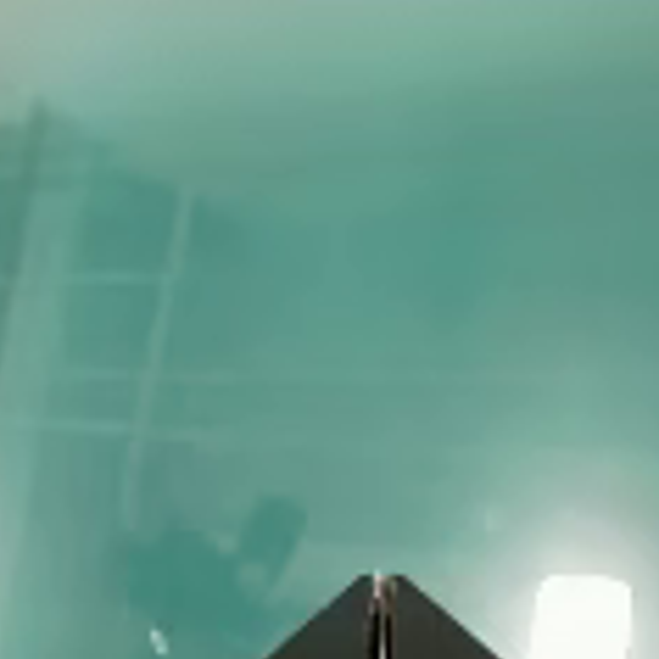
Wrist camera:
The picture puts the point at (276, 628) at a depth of 43.1 centimetres.
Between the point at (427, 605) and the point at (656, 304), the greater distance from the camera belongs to the point at (656, 304).
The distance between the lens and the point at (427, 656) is 13.6 centimetres.
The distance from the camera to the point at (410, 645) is 13.9 centimetres.
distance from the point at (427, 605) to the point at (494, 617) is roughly 25.2 centimetres
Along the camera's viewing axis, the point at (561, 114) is 43.6 centimetres out.
